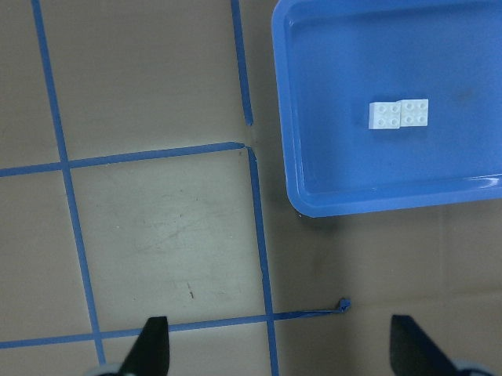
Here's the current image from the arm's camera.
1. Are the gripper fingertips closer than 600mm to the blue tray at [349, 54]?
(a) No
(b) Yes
b
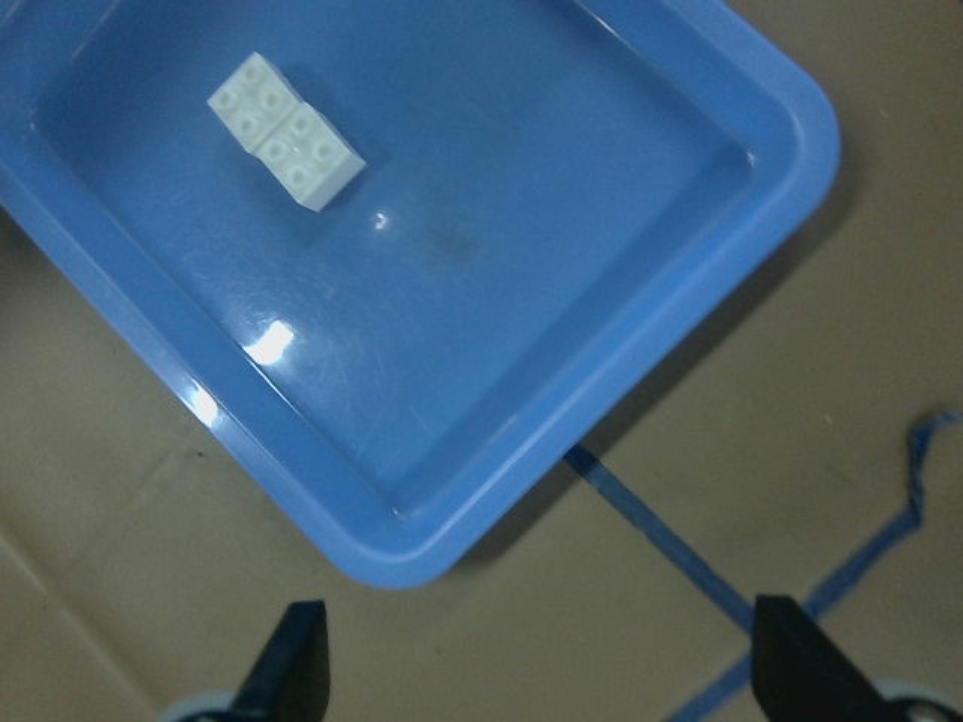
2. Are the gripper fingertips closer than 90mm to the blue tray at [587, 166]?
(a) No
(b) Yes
a
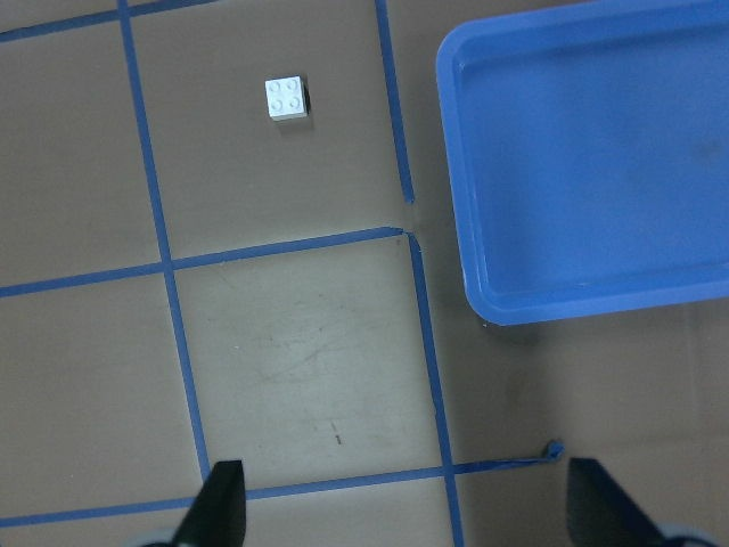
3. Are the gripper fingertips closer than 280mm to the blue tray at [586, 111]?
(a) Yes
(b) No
b
